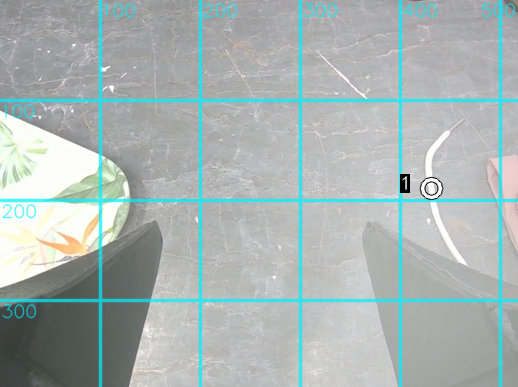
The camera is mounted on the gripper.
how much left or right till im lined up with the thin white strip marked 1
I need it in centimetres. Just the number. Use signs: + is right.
14
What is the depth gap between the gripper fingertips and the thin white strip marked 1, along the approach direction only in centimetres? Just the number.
11
